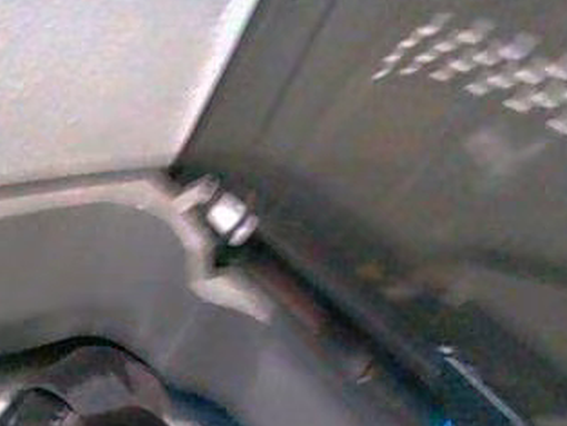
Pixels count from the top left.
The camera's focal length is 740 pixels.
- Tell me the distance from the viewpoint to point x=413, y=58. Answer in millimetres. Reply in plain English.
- The estimated depth of point x=413, y=58 from the camera is 346 mm.
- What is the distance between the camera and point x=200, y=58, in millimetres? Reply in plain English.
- The distance from the camera to point x=200, y=58 is 569 mm.
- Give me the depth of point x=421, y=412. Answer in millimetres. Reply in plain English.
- The distance from the camera to point x=421, y=412 comes out to 331 mm.
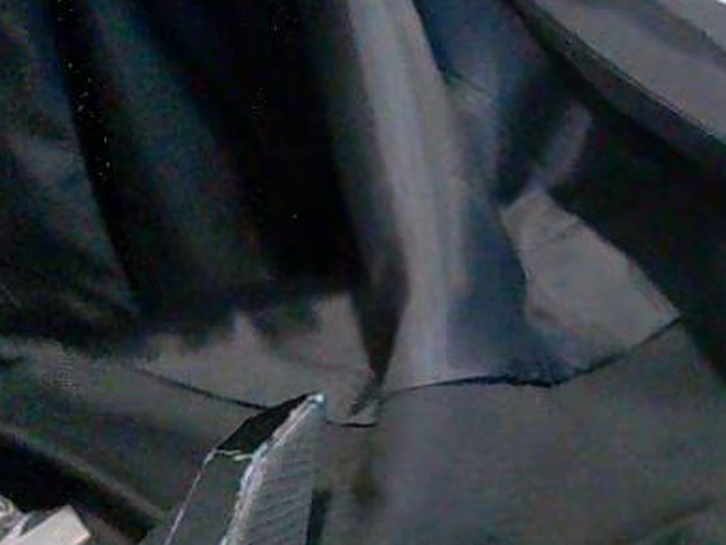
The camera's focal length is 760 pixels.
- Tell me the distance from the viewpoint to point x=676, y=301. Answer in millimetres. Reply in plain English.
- The estimated depth of point x=676, y=301 from the camera is 185 mm.
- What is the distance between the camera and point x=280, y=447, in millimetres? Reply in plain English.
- The distance from the camera to point x=280, y=447 is 90 mm.
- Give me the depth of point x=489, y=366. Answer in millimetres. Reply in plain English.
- The distance from the camera to point x=489, y=366 comes out to 151 mm.
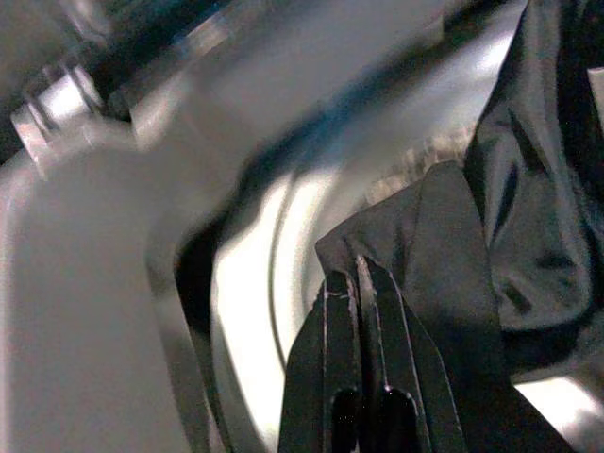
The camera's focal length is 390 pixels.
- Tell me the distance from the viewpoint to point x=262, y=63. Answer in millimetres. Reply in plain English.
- The estimated depth of point x=262, y=63 from the camera is 194 mm.
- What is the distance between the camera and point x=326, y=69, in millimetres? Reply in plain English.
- The distance from the camera to point x=326, y=69 is 214 mm.
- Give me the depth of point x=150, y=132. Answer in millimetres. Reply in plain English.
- The distance from the camera to point x=150, y=132 comes out to 181 mm.
